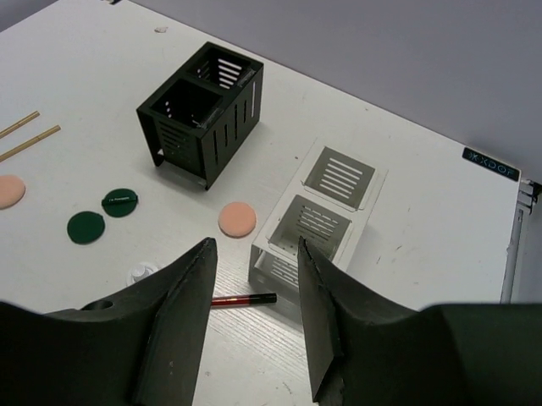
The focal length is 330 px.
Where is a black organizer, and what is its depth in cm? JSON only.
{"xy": [183, 139], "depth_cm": 47.8}
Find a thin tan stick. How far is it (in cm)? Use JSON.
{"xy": [55, 128], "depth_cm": 59.1}
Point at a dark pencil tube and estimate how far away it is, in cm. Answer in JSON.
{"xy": [264, 298], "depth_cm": 46.1}
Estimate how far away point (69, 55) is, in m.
0.698
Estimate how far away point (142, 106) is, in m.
0.464
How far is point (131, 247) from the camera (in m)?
0.494
